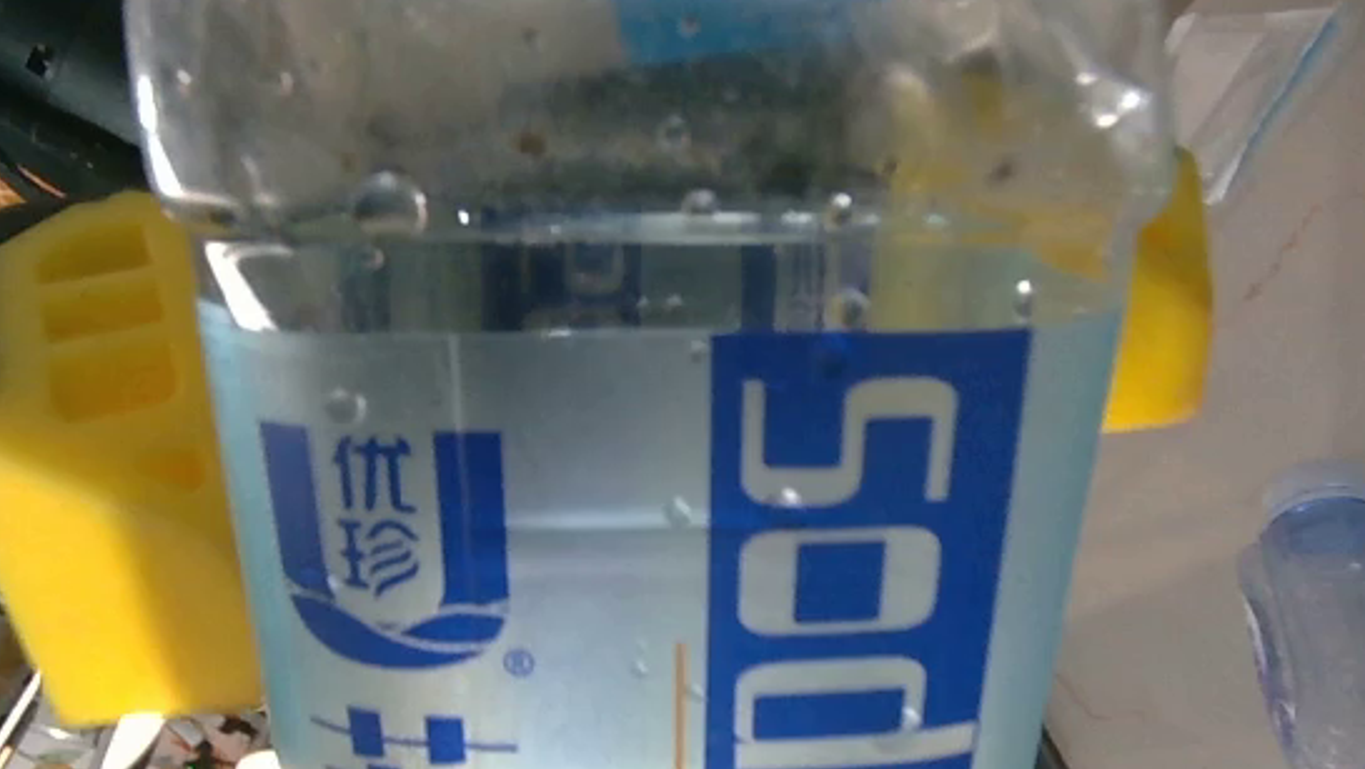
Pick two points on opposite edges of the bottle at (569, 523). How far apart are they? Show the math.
Physical size ≈ 4.7 cm
Opposite edges: (236, 523), (1075, 523)
Size in pixels = 1075 − 236 = 839 px
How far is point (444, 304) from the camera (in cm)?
4.8
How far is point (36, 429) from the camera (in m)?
0.082
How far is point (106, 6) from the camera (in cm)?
17.4
